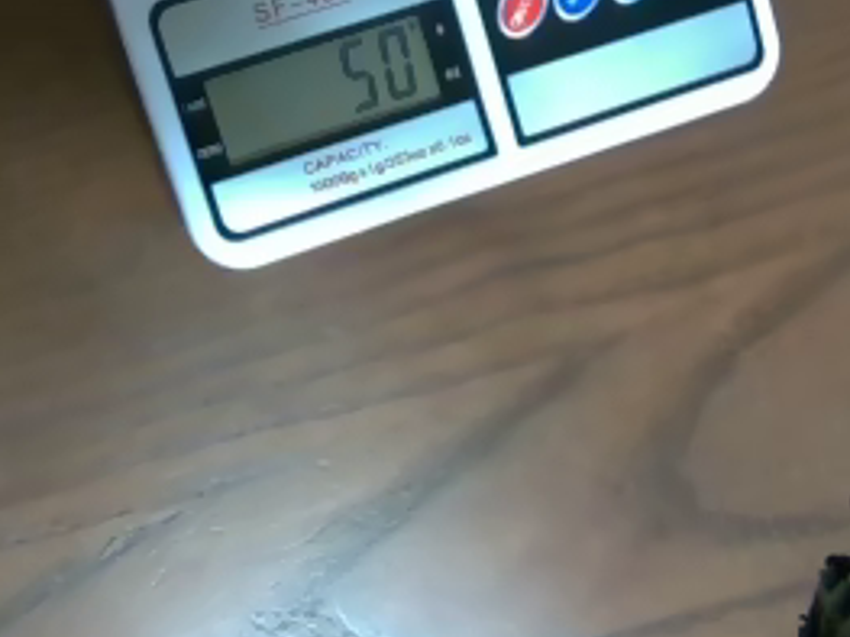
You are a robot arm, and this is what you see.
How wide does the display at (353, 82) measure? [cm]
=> 2.0 centimetres.
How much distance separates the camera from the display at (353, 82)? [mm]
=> 238 millimetres.
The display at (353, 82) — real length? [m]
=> 0.050 metres.
